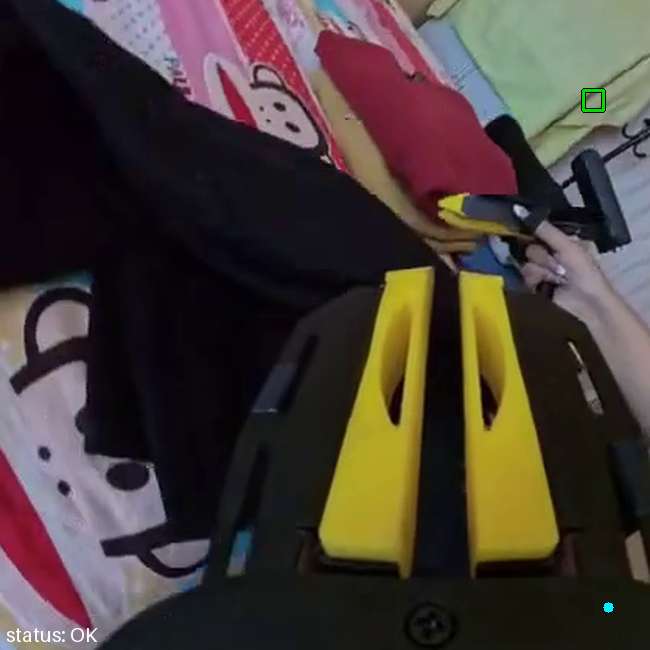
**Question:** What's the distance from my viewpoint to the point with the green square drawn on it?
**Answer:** 1709 mm

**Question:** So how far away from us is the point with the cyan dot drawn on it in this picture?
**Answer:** 44 mm

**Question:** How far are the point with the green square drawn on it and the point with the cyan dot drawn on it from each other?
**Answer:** 2384 mm

